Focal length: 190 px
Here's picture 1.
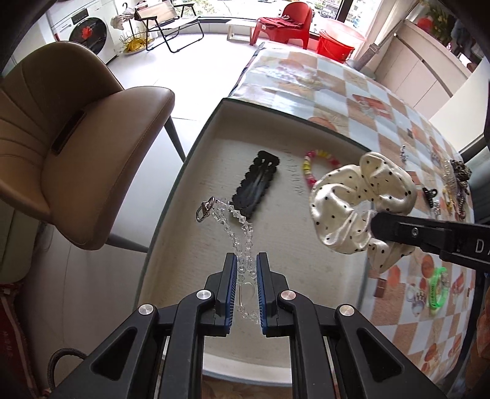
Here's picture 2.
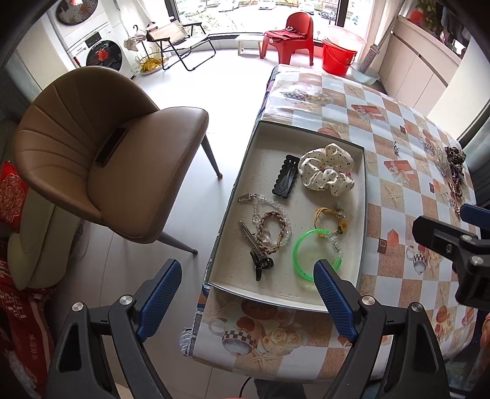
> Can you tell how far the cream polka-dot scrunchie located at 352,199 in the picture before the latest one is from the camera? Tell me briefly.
It's about 5.1 inches away.
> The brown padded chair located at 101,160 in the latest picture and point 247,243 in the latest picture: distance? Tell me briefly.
That's roughly 24.8 inches.
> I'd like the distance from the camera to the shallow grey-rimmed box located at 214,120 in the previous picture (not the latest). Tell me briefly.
It's about 8.1 inches away.
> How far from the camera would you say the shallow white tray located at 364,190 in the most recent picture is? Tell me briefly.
The depth is 10.8 inches.
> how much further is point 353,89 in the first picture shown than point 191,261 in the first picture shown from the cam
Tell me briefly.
Roughly 4.6 inches farther from the camera.
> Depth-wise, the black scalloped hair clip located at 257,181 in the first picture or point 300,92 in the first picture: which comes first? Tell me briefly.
Closer: the black scalloped hair clip located at 257,181 in the first picture
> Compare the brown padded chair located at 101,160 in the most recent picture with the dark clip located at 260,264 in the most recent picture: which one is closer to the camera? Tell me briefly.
The dark clip is nearer the lens.
